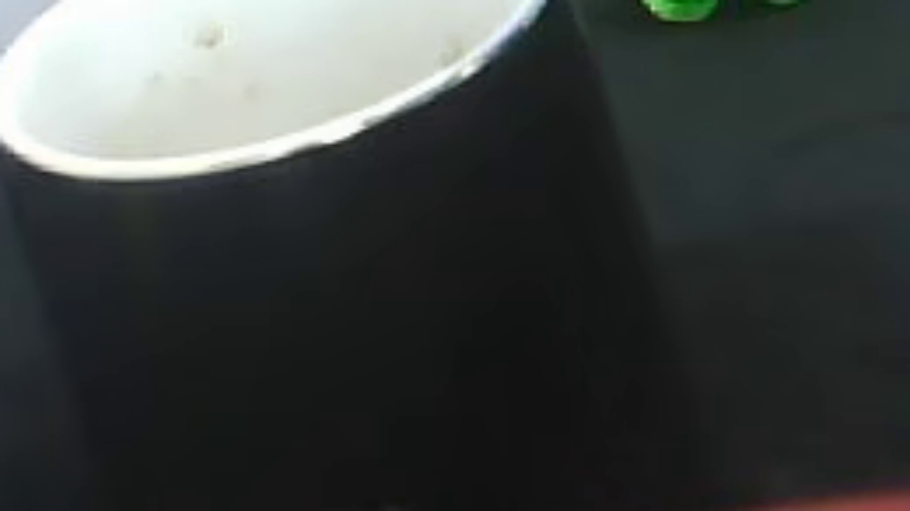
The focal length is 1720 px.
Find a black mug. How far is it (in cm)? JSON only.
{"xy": [320, 183], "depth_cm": 19.7}
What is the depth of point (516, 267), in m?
0.211
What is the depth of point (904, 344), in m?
0.268
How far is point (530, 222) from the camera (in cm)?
21.1
